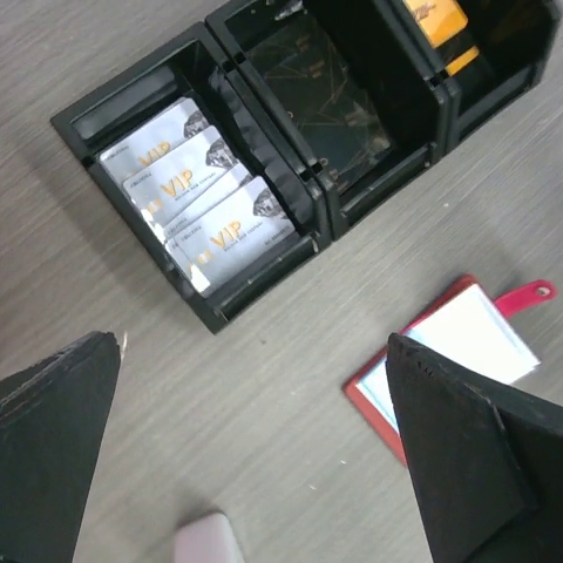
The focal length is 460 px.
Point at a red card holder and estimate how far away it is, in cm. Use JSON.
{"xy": [537, 292], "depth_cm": 41.0}
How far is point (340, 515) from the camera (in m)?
0.405
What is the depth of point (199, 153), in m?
0.359
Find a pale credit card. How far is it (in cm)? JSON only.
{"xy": [162, 190], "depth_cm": 35.6}
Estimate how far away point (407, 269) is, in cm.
41.3
